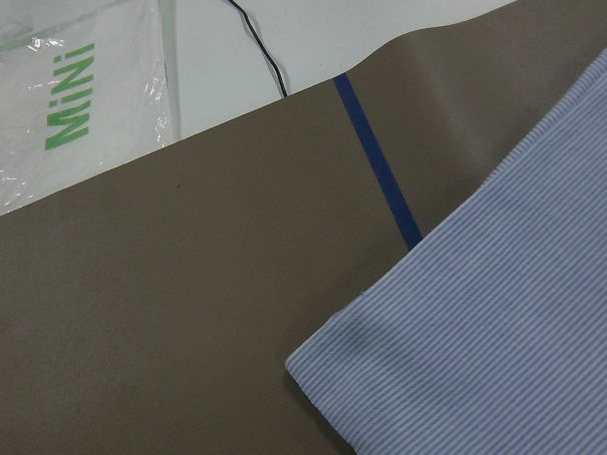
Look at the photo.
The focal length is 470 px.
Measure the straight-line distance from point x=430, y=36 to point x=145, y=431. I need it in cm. About 30.6 centimetres.
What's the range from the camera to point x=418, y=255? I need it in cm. About 24.8 centimetres.
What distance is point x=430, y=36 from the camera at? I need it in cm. About 31.7 centimetres.
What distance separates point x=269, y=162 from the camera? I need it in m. About 0.317 metres.
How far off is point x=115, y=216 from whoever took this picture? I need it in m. About 0.333 metres.
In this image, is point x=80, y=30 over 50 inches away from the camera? No.
